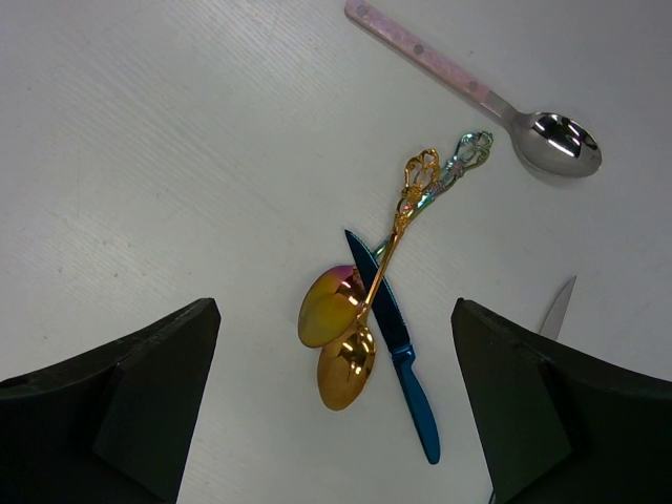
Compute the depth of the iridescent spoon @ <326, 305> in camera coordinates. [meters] ~0.298m
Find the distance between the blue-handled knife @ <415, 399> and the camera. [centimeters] ~33.9cm
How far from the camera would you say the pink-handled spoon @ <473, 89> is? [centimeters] ~29.4cm
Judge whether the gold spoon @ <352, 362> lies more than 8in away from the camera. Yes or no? Yes
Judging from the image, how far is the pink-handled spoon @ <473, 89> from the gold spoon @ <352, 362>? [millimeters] ~217mm
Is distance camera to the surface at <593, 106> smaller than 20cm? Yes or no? No
